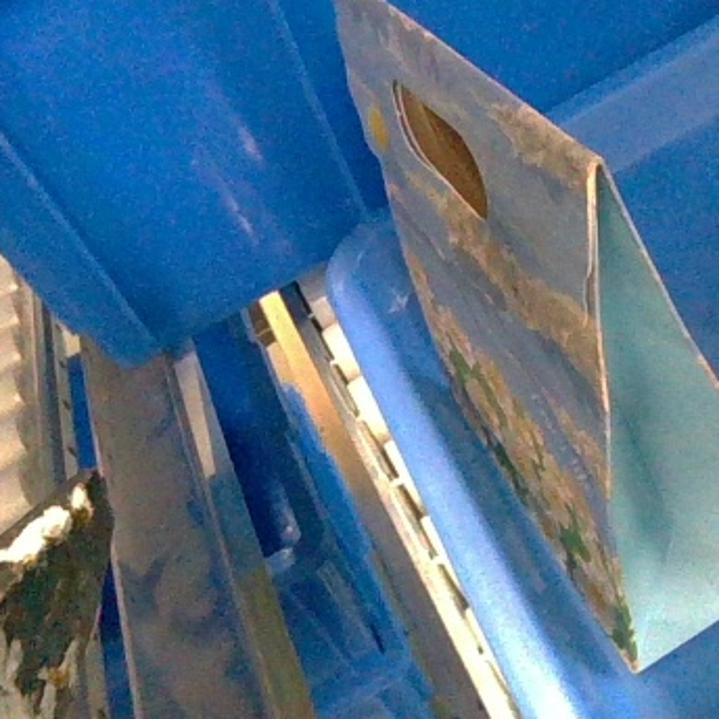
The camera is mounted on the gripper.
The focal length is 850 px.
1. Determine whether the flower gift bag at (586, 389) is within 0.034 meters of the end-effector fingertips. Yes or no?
No
